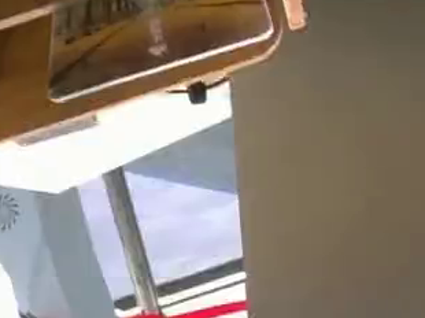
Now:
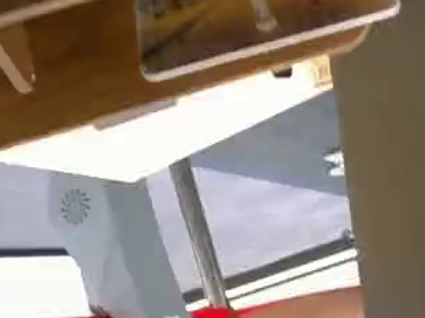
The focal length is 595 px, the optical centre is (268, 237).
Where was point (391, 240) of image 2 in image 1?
[276, 256]
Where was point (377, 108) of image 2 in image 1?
[270, 141]
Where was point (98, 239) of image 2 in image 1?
[27, 245]
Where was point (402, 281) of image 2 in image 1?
[283, 291]
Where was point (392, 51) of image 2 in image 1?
[284, 90]
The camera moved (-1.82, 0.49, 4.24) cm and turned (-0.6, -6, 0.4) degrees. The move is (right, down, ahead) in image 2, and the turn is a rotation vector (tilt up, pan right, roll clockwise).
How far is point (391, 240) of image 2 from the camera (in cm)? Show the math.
In image 1: (276, 256)
Lens distortion: small
With the camera's turn undone = (276, 256) rotated by (0.6, 6, -0.4) degrees = (339, 250)
Disparity in x = 339 - 391 = -52 px
Pixels from centre = 339 - 268 = 71 px
Depth = (focal length · move right - pixels from centre · move ahead) / disparity = (595 · (-1.82) - 71 · 4.24) / (-52) = (-1082.9 - 301.04) / (-52) = -1383.94 / (-52) = 26.6 cm
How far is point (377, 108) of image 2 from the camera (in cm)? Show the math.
In image 1: (270, 141)
Lens distortion: small
With the camera's turn undone = (270, 141) rotated by (0.6, 6, -0.4) degrees = (332, 134)
Disparity in x = 332 - 377 = -45 px
Pixels from centre = 332 - 268 = 64 px
Depth = (focal length · move right - pixels from centre · move ahead) / disparity = (595 · (-1.82) - 64 · 4.24) / (-45) = (-1082.9 - 271.36) / (-45) = -1354.26 / (-45) = 30.1 cm
